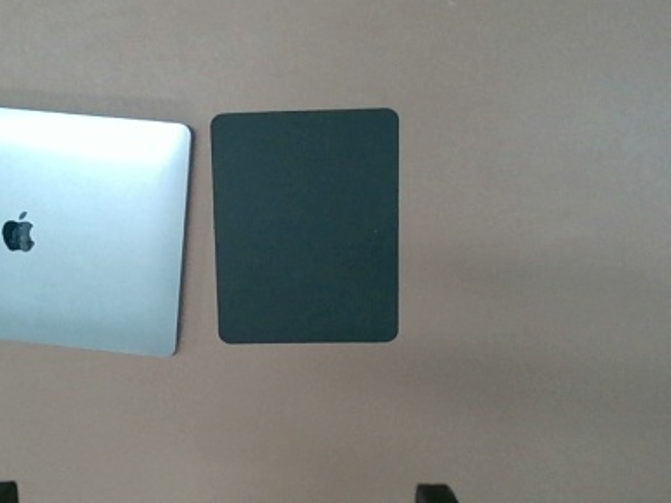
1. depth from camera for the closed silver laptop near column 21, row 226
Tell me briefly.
Roughly 57.8 cm from the viewpoint.
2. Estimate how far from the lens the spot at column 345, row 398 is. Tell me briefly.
About 62.8 cm from the camera.
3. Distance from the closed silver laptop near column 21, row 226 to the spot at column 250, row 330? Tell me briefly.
Approximately 22.8 cm.
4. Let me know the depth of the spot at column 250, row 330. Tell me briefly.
Roughly 61.3 cm from the viewpoint.
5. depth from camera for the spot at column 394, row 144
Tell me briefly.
That's 59.6 cm.
